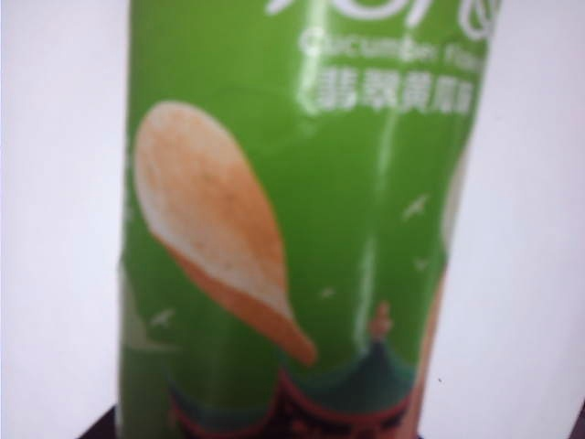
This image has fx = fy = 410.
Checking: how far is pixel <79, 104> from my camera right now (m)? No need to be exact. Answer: 0.27m
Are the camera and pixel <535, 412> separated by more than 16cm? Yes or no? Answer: yes
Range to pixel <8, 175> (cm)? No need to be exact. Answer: 27cm
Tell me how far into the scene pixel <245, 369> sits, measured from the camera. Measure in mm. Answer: 51mm
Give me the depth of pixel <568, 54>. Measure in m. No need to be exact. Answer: 0.26m
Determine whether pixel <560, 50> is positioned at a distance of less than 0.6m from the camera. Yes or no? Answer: yes
